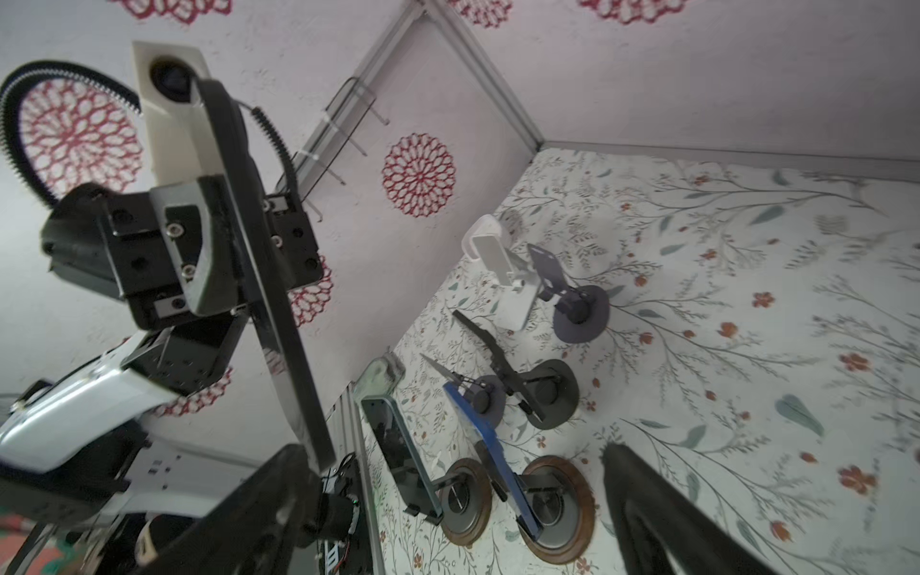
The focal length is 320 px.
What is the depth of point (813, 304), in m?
0.287
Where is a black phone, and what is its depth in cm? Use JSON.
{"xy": [381, 412], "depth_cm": 38.0}
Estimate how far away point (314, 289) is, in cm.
72.9
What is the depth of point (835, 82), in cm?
30.7
